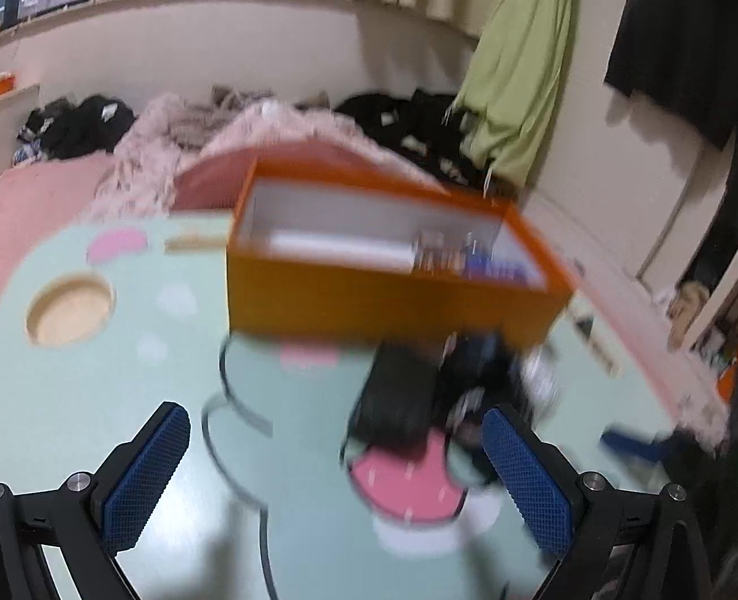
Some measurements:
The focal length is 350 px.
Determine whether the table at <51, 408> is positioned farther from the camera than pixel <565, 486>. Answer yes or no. Yes.
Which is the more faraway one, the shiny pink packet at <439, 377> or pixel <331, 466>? Not in this picture.
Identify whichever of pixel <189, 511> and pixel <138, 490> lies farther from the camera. Pixel <189, 511>.
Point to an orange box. <381, 305>
